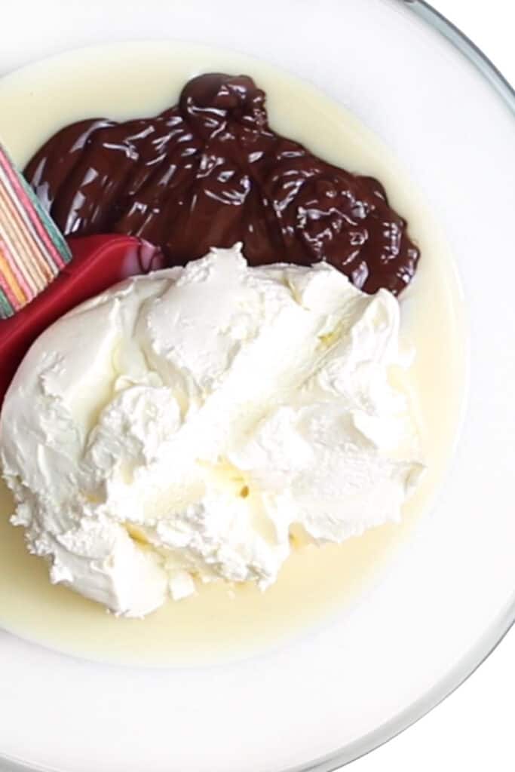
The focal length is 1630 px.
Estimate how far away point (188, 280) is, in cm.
47.4
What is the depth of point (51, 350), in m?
0.473
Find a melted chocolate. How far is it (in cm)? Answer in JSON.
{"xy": [222, 188], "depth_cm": 50.3}
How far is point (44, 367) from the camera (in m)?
0.470
